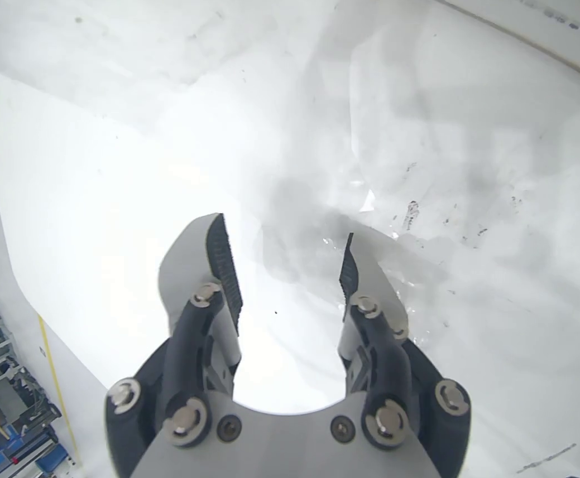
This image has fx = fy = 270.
Is the point at (508, 300) farther from the camera than the point at (443, 5), or is it the other way around? Return JSON.
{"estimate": "point at (508, 300)"}
Who is nearer to the camera, the point at (533, 365) or the point at (434, 429)? Return JSON.
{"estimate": "point at (434, 429)"}
Estimate the extra distance from the camera to the point at (72, 47) compared with the point at (407, 38). (in centimetres) Return JSON.
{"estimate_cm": 7.8}
What is the depth value of the point at (40, 397)? (in centimetres) Return JSON.
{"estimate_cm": 333.5}
Taking depth into account, what's the distance between the point at (72, 47) and the point at (443, 5)? (in centimetres) Return JSON.
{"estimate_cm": 23.0}
Distance, the point at (508, 300) to the point at (40, 397)? (in centimetres) Return JSON.
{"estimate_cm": 524.0}
